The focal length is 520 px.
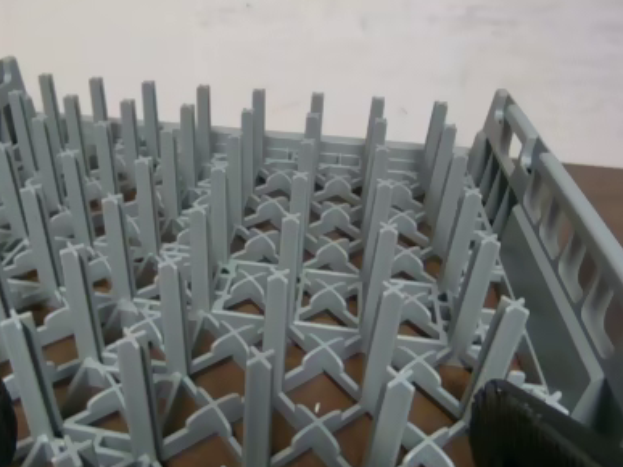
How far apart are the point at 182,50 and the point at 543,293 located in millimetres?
445

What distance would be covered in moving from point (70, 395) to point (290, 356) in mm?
129

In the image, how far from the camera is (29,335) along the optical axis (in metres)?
0.216

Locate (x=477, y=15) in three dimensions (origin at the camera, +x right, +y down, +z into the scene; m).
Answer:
(0.161, -0.216, 0.539)

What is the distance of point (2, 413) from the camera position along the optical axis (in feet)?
0.281

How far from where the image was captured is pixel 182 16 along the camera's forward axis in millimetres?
557

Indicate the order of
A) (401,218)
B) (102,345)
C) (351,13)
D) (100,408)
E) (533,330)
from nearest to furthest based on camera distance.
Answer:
(100,408)
(102,345)
(533,330)
(401,218)
(351,13)

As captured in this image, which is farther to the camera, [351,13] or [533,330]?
[351,13]

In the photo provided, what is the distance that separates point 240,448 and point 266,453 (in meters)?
0.030

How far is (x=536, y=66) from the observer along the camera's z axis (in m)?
0.561

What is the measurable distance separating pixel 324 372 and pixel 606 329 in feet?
0.475

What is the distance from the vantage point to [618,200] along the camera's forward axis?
549 mm

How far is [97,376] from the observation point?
0.932 ft

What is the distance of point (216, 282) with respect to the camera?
0.371m

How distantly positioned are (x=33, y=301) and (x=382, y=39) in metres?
0.424

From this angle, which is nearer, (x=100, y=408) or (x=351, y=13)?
(x=100, y=408)

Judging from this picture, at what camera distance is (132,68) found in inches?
23.25

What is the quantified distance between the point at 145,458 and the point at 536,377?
21.8 cm

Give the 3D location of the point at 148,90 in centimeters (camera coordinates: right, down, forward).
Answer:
(-16.0, -14.0, 49.4)

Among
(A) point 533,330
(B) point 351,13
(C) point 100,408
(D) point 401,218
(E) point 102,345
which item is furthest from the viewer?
(B) point 351,13

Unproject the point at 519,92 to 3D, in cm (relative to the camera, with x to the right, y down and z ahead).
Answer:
(21.2, -14.7, 57.5)

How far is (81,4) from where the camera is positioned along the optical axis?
557mm

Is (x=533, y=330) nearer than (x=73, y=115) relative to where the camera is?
Yes
